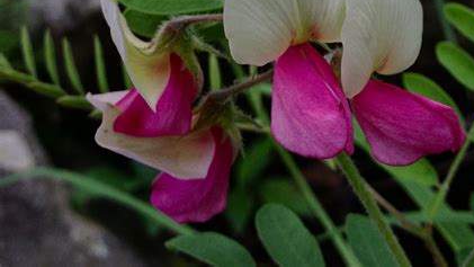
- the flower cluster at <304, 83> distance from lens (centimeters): 14
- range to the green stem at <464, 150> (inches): 8
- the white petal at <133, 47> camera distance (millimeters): 148
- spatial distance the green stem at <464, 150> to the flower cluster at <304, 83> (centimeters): 7
